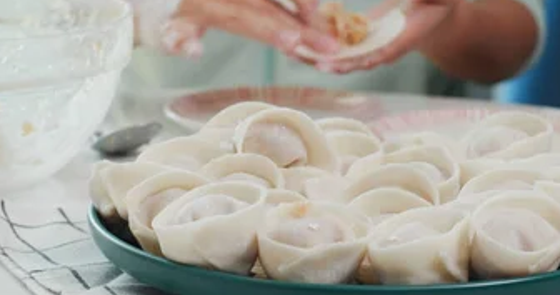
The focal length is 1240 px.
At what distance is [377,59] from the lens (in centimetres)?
136

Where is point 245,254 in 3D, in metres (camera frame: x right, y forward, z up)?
(-0.02, 0.65, -0.06)

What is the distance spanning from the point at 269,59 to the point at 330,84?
0.11 meters

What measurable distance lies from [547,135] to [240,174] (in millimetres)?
246

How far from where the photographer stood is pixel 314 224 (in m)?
0.65

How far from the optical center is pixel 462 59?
66.5 inches

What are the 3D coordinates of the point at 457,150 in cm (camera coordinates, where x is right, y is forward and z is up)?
(12, 87, 0)

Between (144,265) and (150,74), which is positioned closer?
(144,265)

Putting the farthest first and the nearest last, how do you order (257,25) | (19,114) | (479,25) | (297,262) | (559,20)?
1. (559,20)
2. (479,25)
3. (257,25)
4. (19,114)
5. (297,262)

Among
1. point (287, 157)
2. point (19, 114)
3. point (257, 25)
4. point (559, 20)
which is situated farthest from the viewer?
point (559, 20)

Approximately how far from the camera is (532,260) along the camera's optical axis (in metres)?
0.64

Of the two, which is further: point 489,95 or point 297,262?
point 489,95

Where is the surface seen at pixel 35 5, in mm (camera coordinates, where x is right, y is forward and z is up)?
(-229, 1145, 133)

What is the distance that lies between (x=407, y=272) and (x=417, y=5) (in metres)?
0.85

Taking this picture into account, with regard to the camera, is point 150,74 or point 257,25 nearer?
point 257,25

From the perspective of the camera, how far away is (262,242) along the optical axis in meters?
0.64

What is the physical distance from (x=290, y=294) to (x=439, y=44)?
3.50 ft

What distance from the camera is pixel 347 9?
1753 millimetres

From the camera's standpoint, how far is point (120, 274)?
2.45ft

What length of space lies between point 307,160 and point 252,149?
0.04 metres

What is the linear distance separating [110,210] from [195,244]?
0.12 meters

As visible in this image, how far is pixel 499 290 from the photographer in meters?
0.63

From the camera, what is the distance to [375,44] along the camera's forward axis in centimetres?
139
